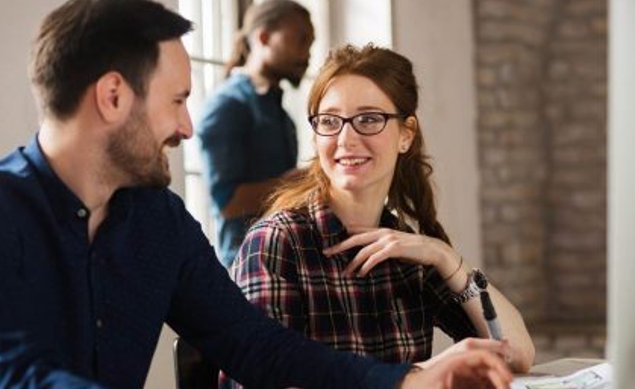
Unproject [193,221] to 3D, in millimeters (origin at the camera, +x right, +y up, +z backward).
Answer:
(-183, -40, -1958)

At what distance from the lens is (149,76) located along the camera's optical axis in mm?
1780

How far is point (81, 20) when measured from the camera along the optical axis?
1.73 meters

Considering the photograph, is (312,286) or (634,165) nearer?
(634,165)

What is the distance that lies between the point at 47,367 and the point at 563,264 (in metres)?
4.85

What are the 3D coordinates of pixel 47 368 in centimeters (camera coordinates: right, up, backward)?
(-29, -19, -143)

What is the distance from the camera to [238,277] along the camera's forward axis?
2.25 metres

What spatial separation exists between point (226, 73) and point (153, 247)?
2.25m

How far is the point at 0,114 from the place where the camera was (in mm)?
2954

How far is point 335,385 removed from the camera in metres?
1.77

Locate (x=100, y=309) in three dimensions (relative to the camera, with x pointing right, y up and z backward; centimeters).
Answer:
(-29, -15, -174)

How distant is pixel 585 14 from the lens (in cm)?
603

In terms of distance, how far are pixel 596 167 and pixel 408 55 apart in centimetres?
133

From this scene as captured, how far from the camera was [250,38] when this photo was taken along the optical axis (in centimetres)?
393

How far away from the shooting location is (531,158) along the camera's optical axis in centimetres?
598

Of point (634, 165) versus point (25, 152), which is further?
point (25, 152)

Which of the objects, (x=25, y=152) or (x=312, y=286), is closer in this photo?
(x=25, y=152)

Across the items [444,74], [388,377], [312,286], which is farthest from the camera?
[444,74]

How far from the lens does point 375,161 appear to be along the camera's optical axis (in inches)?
98.3

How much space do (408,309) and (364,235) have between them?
6.7 inches

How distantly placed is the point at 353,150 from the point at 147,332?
79 cm

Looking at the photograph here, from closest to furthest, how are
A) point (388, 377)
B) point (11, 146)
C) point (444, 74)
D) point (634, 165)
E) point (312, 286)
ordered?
point (634, 165) < point (388, 377) < point (312, 286) < point (11, 146) < point (444, 74)

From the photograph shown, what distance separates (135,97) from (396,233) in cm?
73
